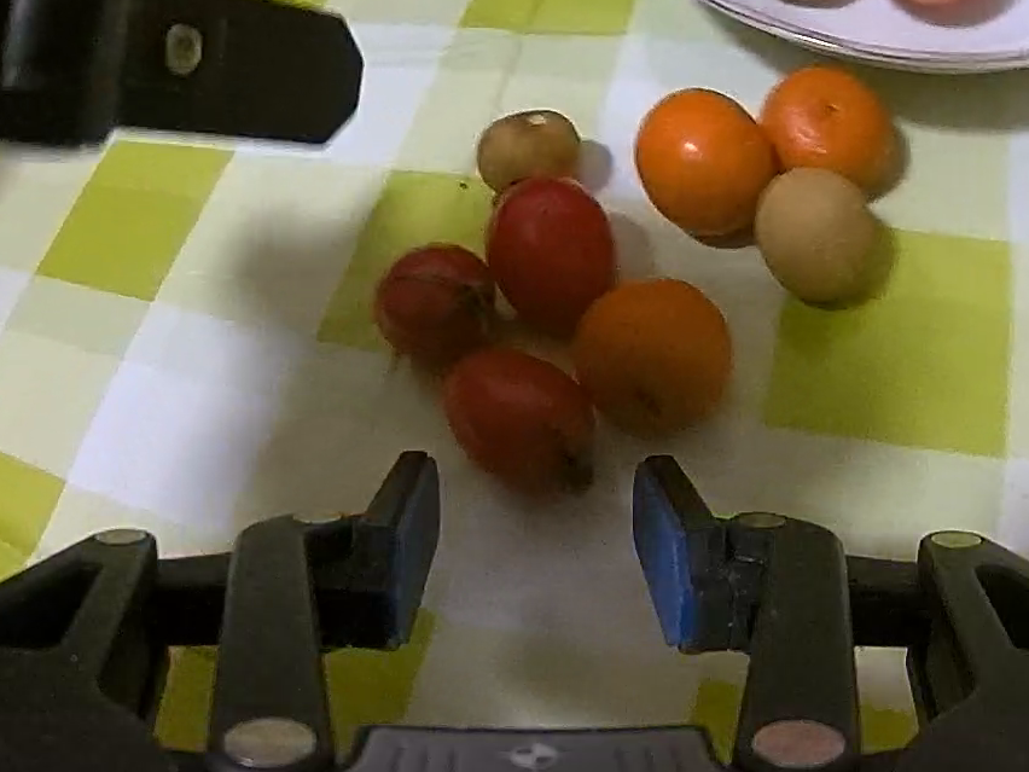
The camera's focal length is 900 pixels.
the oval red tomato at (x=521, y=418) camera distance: 17.8 cm
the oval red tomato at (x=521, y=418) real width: 3.0 cm
